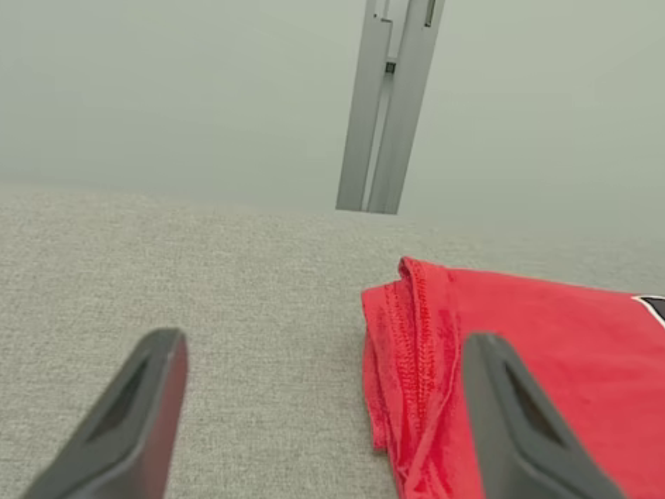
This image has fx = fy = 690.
Q: What distance is the point at <334, 134> from the camera at? (Unit: m) Return JSON.
A: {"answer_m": 0.822}
Q: Is it the case that the point at <268, 494> lies farther from the camera than the point at <496, 24>? Return JSON.
A: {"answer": false}
Q: How far off is the point at <176, 148> from whoever took this picture? (Unit: m) Return JSON.
A: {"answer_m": 0.803}
Q: So how far away from us is the point at <460, 109> in this picture? (Unit: m) Return JSON.
A: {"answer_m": 0.819}
Q: Camera distance of the point at <657, 24>? (Unit: m) Return JSON.
A: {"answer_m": 0.806}
Q: Camera distance of the point at <327, 133>? (Unit: m) Return JSON.
A: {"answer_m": 0.819}
